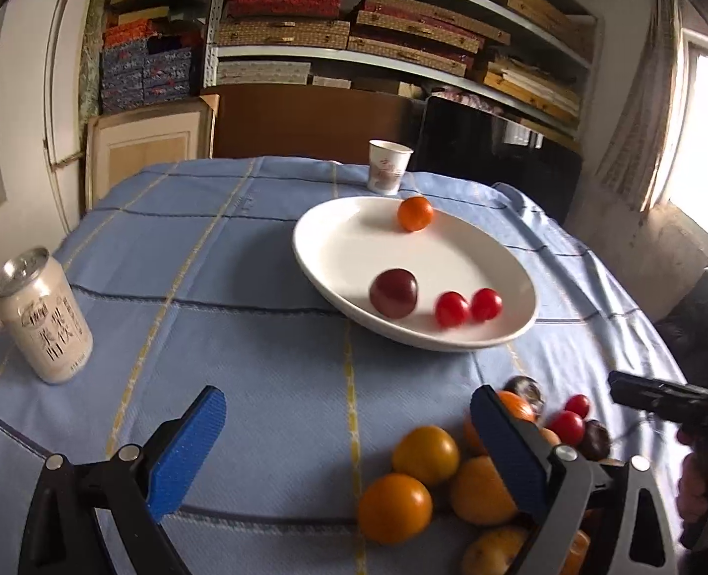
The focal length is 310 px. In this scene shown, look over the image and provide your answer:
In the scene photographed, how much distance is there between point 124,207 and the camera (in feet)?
1.125

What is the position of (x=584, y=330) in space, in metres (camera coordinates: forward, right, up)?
(0.306, 0.295, -0.050)

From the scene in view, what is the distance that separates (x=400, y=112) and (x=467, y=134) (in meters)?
0.304

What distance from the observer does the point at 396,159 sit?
0.464 m

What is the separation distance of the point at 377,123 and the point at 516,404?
127.8 cm

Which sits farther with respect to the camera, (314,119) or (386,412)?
(314,119)

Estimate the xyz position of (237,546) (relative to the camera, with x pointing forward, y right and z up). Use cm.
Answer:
(10.6, -6.0, -13.3)

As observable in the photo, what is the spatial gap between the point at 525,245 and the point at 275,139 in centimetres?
107.7

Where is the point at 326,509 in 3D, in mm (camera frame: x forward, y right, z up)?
(135, -14, -121)

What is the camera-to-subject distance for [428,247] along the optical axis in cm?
37.1

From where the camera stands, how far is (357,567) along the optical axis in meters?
0.109

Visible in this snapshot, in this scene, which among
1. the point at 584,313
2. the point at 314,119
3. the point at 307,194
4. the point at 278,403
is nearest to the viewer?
the point at 278,403

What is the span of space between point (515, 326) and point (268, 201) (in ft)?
1.165

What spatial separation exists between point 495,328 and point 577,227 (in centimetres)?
164.9

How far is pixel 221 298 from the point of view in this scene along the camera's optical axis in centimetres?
24.9

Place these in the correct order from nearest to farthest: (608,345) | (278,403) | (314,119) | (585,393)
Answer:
(278,403) < (585,393) < (608,345) < (314,119)

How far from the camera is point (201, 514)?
0.379 ft

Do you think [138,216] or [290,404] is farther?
[138,216]

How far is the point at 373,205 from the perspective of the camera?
0.386m

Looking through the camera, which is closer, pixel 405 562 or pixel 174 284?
pixel 405 562

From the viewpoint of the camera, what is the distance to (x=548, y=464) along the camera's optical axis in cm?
5.8

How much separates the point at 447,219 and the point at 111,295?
15.97 inches

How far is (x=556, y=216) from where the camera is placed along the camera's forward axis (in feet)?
4.612
